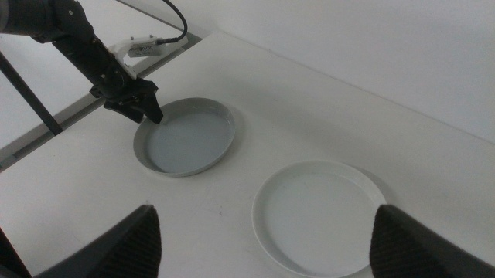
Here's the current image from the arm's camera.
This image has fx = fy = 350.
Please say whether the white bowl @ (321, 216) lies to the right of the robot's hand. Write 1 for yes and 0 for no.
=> 1
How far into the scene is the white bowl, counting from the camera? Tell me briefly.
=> From the lens, the white bowl is about 49cm away.
